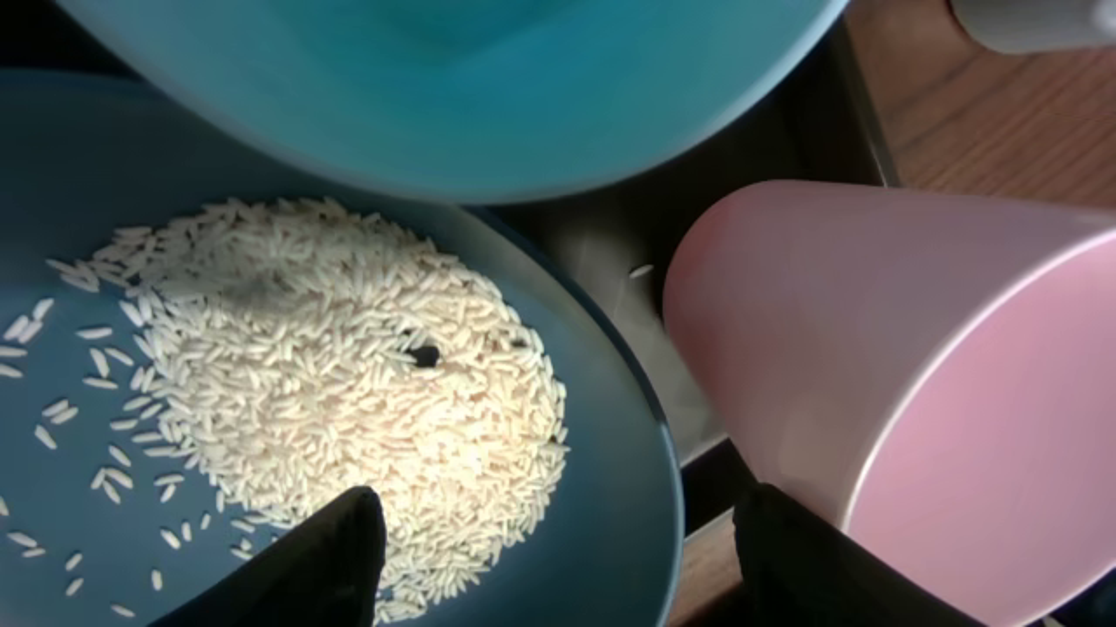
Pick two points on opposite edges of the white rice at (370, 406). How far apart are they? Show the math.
Actual span: about 12.6 cm
Opposite edges: (119, 233), (538, 522)
Apparent span = sqrt((538 - 119)^2 + (522 - 233)^2) = 509 px
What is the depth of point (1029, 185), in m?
0.164
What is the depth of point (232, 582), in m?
0.063
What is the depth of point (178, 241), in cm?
12.1
